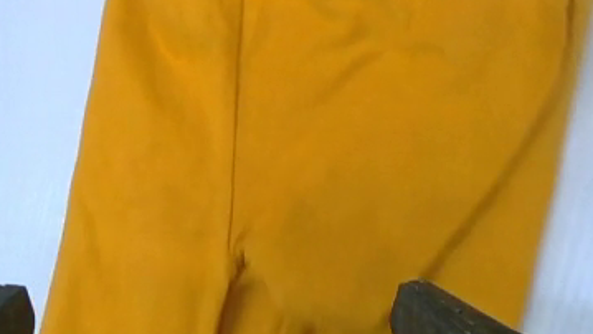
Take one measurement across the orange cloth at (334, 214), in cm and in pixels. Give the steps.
Actual span ≈ 21.1 cm
Endpoints: (77, 170), (536, 249)
Span in pixels = √((536 - 77)² + (249 - 170)²) = 466 px
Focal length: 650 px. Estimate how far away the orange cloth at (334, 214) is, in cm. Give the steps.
Depth = focal length × actual span / span in pixels = 650 × 21.1 / 466 = 29.4 cm
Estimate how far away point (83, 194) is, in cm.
32.2
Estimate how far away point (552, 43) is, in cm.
23.0
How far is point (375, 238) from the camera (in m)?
0.26
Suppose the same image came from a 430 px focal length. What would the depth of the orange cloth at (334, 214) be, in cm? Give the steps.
Depth = focal length × actual span / span in pixels = 430 × 21.1 / 466 = 19.5 cm
